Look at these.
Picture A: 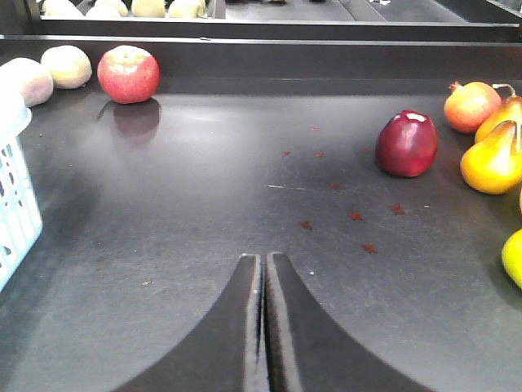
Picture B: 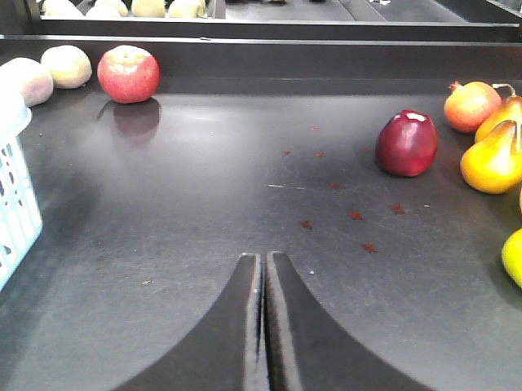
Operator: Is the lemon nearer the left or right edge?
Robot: right
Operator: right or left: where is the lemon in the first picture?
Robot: right
